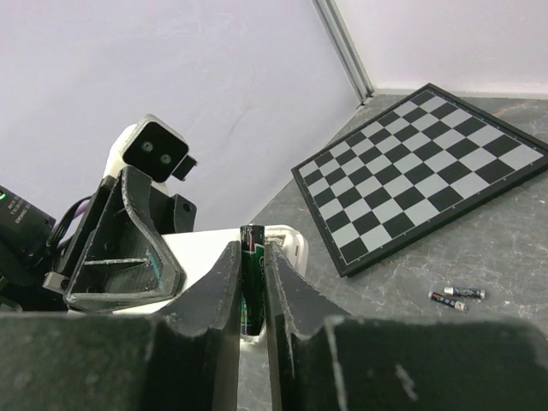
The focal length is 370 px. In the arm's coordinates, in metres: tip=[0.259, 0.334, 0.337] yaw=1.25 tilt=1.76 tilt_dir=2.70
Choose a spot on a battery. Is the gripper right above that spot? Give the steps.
Battery: at (250, 231)
Where the gripper would land: (253, 248)
Offset right in the picture ~ 0.003 m
Offset up in the picture ~ 0.000 m
Picture right, in the arm's axes = (cos(yaw), sin(yaw)) = (cos(1.25), sin(1.25)) = (0.315, 0.949)
Picture up, in the arm's axes = (-sin(yaw), cos(yaw)) = (-0.949, 0.315)
Move = offset right * picture right + offset up * picture up = 0.003 * (0.315, 0.949) + 0.000 * (-0.949, 0.315) = (0.001, 0.003) m
New position = tip + move = (0.259, 0.334) + (0.001, 0.003) = (0.260, 0.337) m
Length of the move = sqrt(0.001**2 + 0.003**2) = 0.003 m
Lined up (within 0.02 m)? 0.003 < 0.02, so yes
